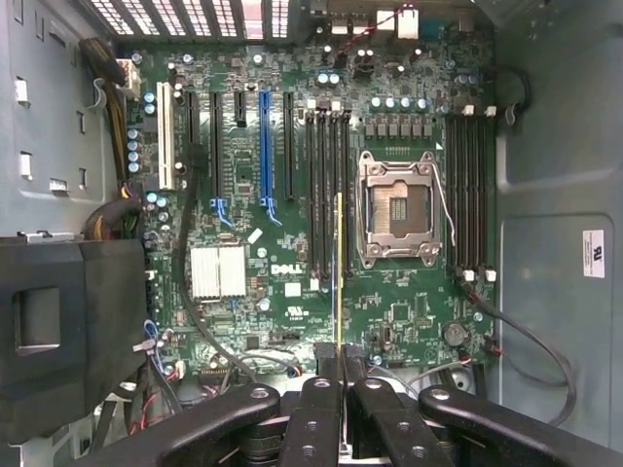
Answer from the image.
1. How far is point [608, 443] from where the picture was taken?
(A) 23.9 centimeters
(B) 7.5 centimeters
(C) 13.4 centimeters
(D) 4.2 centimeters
(A) 23.9 centimeters
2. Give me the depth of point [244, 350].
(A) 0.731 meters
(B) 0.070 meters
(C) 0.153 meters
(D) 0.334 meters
(D) 0.334 meters
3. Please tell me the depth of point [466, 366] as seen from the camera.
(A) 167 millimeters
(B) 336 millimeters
(B) 336 millimeters
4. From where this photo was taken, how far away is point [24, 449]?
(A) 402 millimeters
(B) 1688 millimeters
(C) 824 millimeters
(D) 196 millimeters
(D) 196 millimeters
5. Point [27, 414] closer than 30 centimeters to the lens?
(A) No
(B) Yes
(B) Yes
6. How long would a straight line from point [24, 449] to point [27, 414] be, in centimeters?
2.2 centimeters
